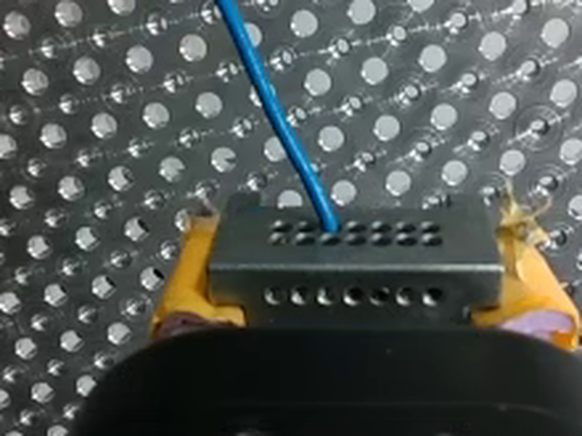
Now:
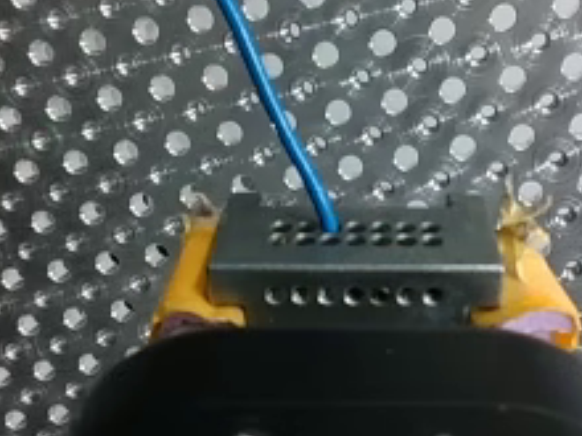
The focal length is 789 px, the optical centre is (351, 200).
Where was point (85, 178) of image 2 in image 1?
[64, 152]
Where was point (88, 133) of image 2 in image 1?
[65, 106]
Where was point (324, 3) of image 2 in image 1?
out of view
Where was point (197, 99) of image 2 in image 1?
[175, 70]
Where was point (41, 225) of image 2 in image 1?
[19, 201]
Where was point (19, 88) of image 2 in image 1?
out of view
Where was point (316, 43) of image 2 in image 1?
[294, 12]
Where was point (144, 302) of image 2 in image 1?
[125, 278]
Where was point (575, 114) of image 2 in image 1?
[556, 81]
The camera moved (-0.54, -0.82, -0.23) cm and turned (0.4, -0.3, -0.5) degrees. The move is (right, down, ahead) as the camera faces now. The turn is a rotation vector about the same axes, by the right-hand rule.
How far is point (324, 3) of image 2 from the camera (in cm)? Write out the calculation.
Match in image 1: out of view, so can't triangulate
Estimated depth ≈ 26.7 cm
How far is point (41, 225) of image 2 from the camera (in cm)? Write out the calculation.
Match in image 1: (19, 201)
Lens distortion: small
Corrected for the turn = (19, 201) rotated by (-0.4, 0.3, 0.5) degrees = (24, 204)
Shift in y = 204 - 225 = -21 px
Pixels from centre = 204 - 200 = 4 px
Depth = (focal length × move down - pixels from centre × move ahead) / shift = (789 × (-0.82) - 4 × (-0.23)) / (-21) = (-646.98 - (-0.92)) / (-21) = -646.06 / (-21) = 30.8 cm
